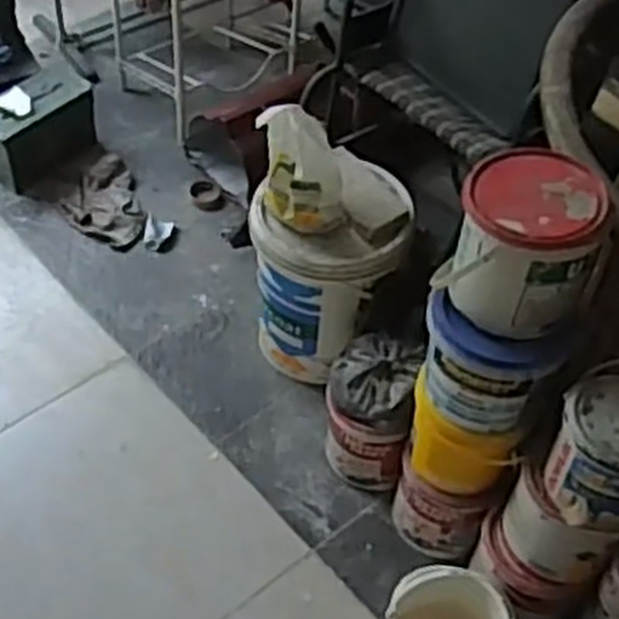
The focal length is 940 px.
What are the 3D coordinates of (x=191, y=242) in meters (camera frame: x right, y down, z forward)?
(-0.286, -0.162, 2.257)

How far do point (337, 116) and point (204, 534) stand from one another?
1024 mm

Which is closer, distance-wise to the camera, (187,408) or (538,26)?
(538,26)

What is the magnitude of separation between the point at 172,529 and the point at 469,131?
0.944 m

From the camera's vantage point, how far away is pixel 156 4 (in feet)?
8.325

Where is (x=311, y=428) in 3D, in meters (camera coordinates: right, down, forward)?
(0.002, 0.244, 1.940)

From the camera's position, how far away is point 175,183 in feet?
7.870

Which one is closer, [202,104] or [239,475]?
[239,475]

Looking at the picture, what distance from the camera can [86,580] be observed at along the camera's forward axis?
1.647m

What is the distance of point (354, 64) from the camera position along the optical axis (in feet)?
6.541

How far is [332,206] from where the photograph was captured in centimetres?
170.2

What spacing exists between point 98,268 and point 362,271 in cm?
71.5

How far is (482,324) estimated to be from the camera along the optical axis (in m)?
1.363

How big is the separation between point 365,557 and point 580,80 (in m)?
0.905

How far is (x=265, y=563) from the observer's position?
169.7cm

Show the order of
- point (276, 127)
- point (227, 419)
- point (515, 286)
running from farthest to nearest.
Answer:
point (227, 419), point (276, 127), point (515, 286)

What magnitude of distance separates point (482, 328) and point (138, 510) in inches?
29.99

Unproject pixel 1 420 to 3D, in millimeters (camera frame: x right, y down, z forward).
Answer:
(-628, 228, 1855)

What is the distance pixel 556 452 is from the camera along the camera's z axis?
1370 millimetres

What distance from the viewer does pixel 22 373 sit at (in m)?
1.956

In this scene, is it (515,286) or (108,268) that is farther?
(108,268)

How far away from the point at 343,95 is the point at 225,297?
54.0cm

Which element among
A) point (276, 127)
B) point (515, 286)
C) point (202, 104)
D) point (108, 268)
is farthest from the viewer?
point (202, 104)
